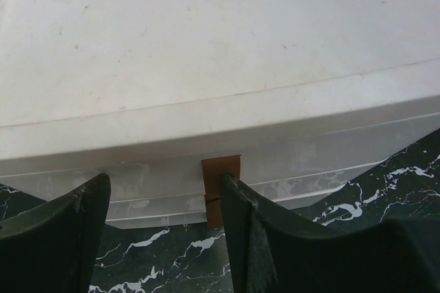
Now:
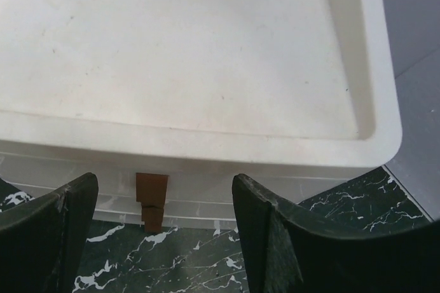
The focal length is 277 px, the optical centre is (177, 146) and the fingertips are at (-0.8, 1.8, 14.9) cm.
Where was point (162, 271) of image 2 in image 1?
[211, 279]
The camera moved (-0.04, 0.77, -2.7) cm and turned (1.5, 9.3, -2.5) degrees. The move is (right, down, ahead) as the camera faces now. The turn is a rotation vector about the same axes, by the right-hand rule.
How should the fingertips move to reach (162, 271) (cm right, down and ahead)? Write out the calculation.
In image 1: (211, 279)
Lens distortion: small
Corrected for the turn = (211, 279) rotated by (-1.5, -9.3, 2.5) degrees = (160, 288)
Disparity in y = 288 - 271 = 17 px
Pixels from centre = 288 - 146 = 142 px
Depth = (focal length * move down - pixels from centre * move ahead) / disparity = (277 * 0.77 - 142 * (-2.7)) / 17 = (213.29 - (-383.4)) / 17 = 596.69 / 17 = 35.1 cm
Right of the camera ≈ -2.0 cm
Down from the camera ≈ 16.0 cm
Offset = (right, down, depth) - fingertips = (-2.0, 16.0, 35.1) - (-0.8, 1.8, 14.9) = (-1.2, 14.2, 20.2) cm
Would the fingertips close on that exact spot? no
